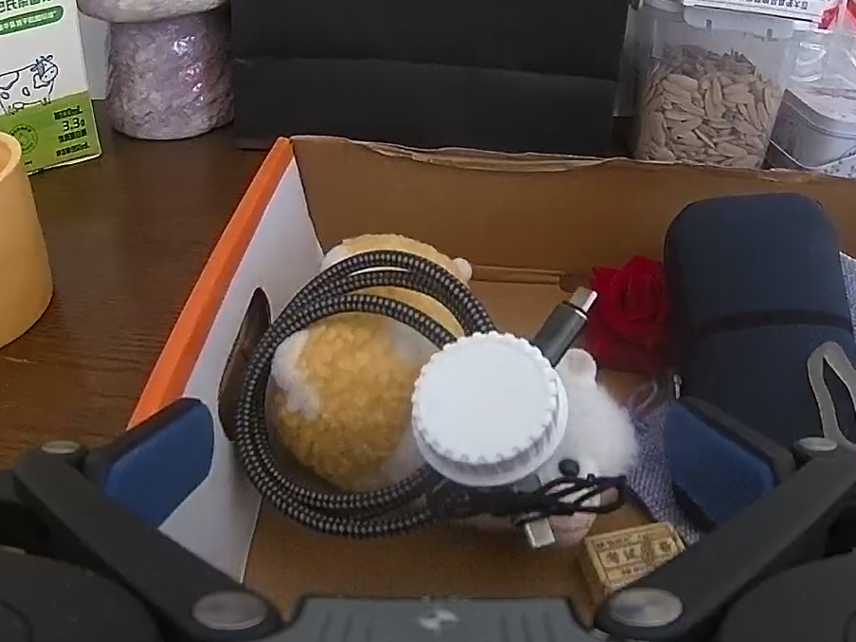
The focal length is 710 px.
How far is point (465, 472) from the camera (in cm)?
17.1
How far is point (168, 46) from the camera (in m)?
0.453
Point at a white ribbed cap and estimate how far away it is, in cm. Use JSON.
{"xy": [488, 398], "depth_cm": 17.3}
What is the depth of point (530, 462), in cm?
16.9
